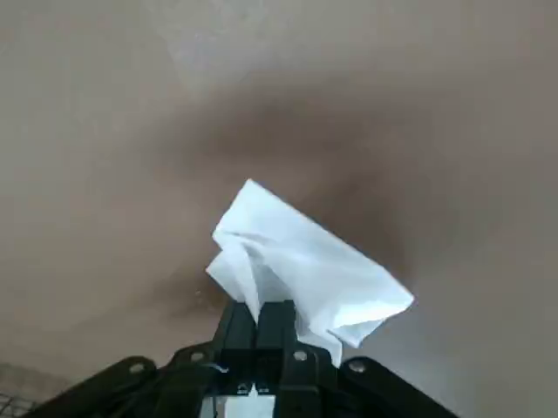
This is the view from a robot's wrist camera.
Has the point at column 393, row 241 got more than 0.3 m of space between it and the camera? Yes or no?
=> No
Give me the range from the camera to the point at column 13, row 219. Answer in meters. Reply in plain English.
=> The camera sees the point at column 13, row 219 at a depth of 0.170 m.
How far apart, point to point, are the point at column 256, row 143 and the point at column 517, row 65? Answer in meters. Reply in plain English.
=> A straight line from the point at column 256, row 143 to the point at column 517, row 65 would be 0.114 m long.
